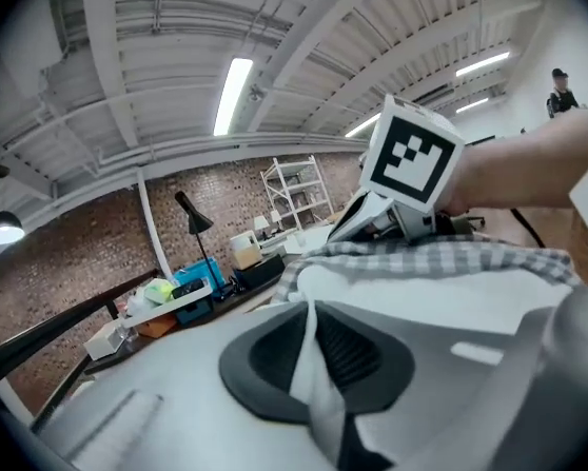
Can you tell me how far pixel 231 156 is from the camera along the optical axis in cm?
278.9

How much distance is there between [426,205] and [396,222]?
43 mm

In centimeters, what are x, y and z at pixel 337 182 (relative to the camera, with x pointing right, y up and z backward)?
(121.0, 146.9, -419.3)

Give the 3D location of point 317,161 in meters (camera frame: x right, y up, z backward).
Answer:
(0.604, 1.930, -3.884)

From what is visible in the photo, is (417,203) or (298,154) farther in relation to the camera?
(298,154)

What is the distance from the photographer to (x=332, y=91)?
2.326 m

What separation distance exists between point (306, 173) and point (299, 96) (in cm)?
187.1

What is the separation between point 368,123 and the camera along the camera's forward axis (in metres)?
2.907

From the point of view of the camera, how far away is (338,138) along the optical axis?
12.130ft

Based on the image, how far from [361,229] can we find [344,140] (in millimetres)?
4816

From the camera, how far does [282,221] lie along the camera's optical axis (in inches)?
127.40

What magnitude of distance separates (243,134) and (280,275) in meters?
2.700

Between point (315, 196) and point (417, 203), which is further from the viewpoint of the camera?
point (315, 196)

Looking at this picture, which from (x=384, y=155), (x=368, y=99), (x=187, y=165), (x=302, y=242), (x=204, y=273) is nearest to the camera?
(x=384, y=155)

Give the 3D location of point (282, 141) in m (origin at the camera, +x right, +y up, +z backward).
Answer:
(-0.271, 2.068, -3.201)

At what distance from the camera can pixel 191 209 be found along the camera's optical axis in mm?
656

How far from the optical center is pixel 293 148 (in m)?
3.535

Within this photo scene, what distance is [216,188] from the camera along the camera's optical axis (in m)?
2.651

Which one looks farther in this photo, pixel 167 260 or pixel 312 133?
pixel 312 133

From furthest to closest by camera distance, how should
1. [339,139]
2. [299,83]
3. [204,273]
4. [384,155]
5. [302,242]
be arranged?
[339,139] → [299,83] → [302,242] → [204,273] → [384,155]

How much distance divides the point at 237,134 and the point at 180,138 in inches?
41.56

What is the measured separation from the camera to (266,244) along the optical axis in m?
2.210

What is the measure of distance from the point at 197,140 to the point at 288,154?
201.3 centimetres
